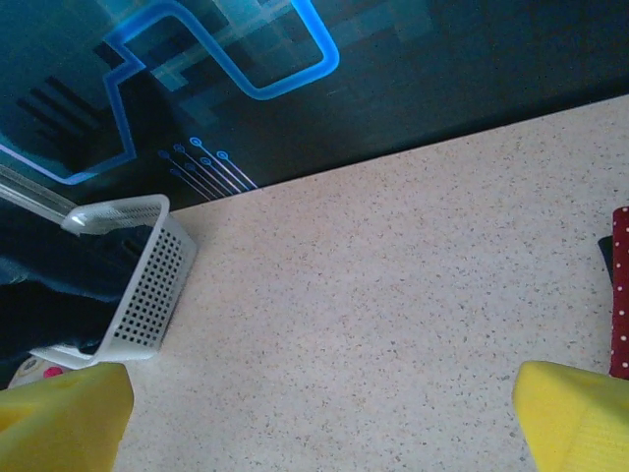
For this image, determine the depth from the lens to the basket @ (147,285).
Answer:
It's about 539 mm away.
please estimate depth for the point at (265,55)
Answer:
Around 422 mm.
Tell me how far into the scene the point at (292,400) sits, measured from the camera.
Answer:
Roughly 426 mm.
